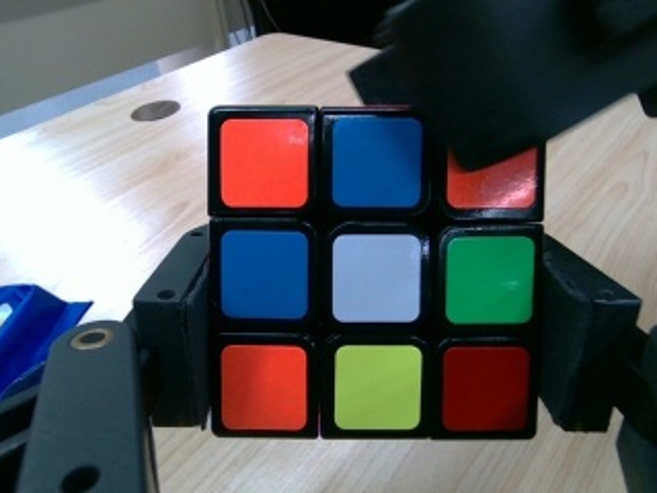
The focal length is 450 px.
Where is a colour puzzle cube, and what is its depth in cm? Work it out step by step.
Location: (374, 241)
Edges: (376, 107), (376, 436)
Size in the image = 436 − 107 = 329 px
True size ≈ 5.8 cm
Depth = focal length × true size ÷ size in the image = 450 × 5.8 ÷ 329 = 7.9 cm
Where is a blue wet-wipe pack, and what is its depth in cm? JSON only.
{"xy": [3, 337], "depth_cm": 16.8}
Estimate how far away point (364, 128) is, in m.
0.076
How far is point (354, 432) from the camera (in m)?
0.081
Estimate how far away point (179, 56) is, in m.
1.722
